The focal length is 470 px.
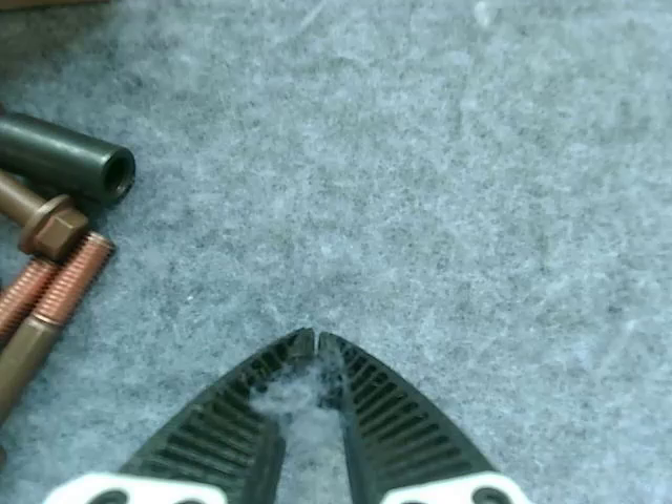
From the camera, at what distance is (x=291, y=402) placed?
0.103 m

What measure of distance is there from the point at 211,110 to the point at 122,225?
0.146 ft

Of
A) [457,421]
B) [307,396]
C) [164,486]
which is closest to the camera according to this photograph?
[164,486]

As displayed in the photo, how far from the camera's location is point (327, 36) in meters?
0.151

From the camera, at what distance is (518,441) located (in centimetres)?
13.2

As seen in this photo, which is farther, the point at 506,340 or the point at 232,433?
the point at 506,340

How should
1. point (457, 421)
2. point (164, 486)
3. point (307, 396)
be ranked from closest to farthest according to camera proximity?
point (164, 486) < point (307, 396) < point (457, 421)

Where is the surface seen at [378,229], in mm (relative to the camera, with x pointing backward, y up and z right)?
(-142, 7, 9)

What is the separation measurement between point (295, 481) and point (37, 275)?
9.4cm

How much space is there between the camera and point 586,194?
14.2 cm

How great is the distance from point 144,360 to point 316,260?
0.057m

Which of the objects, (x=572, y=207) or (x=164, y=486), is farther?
(x=572, y=207)

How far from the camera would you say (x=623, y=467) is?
0.429 ft

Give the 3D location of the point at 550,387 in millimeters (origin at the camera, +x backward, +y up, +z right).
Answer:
(-134, -38, 57)

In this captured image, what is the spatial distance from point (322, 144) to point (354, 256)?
36 mm

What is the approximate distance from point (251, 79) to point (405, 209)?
6.4 cm

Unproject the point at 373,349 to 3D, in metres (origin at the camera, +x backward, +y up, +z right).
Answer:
(-0.137, -0.028, 0.007)

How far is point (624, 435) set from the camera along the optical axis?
0.132 m

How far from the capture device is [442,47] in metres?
0.149

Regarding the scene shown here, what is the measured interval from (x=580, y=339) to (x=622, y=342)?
0.47 inches

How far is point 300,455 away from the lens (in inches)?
5.27

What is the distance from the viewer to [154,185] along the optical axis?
14.5 cm
